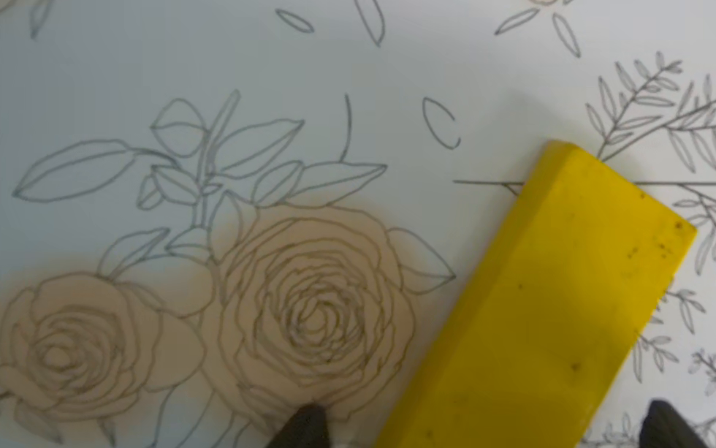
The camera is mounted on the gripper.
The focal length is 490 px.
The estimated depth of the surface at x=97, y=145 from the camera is 101 millimeters.
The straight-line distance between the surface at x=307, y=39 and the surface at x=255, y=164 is 24 millimeters.
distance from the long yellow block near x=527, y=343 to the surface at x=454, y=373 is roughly 14 millimeters
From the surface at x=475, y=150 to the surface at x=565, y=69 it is 24 millimeters.
